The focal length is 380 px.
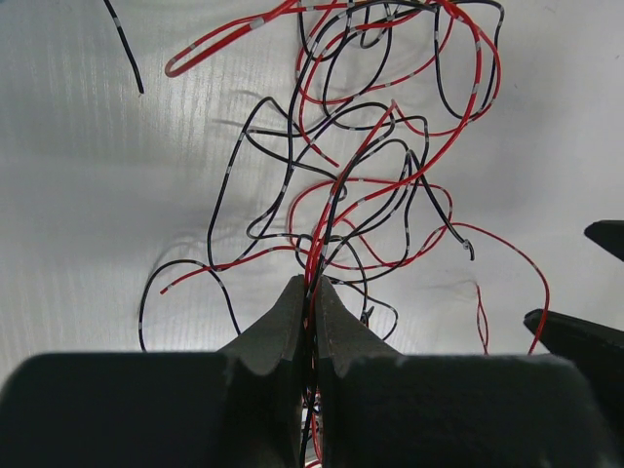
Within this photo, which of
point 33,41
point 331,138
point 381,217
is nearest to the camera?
point 33,41

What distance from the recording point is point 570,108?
0.796 feet

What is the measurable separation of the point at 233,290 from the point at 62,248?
7.6 cm

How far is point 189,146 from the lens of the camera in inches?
6.23

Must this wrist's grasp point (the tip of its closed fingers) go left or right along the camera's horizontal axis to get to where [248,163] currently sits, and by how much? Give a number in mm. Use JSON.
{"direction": "left", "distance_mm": 22}

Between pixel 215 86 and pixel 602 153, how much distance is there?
0.927ft

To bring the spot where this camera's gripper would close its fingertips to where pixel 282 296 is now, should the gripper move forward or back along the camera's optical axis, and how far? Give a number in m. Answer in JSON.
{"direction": "back", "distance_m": 0.031}

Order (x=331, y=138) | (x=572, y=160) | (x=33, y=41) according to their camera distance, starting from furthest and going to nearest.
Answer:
(x=572, y=160), (x=331, y=138), (x=33, y=41)

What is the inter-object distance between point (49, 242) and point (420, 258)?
19.5 centimetres

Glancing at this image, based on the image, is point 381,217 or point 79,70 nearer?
point 79,70

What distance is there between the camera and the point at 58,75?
13.3 centimetres

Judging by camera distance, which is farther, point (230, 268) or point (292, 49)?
point (230, 268)

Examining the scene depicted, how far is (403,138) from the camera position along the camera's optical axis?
0.653ft

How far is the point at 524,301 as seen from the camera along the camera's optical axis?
0.994 feet

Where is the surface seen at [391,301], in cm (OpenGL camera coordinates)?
(5.8, -3.8, -24.2)

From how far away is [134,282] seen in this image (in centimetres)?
17.2

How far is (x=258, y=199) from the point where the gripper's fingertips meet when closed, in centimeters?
5.1

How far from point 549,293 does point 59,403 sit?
366mm

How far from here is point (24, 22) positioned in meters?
0.124

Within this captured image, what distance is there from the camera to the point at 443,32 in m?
0.186

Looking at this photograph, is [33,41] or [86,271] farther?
[86,271]

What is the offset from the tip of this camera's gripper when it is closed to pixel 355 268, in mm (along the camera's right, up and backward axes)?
(33, 2, -70)

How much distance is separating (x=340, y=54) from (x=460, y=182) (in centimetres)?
10.9

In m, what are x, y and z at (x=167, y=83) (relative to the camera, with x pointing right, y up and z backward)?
(-0.051, 0.061, -0.146)

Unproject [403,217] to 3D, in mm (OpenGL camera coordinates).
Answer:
(59, 14, -220)

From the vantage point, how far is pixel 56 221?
150 millimetres

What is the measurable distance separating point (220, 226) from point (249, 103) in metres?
0.056
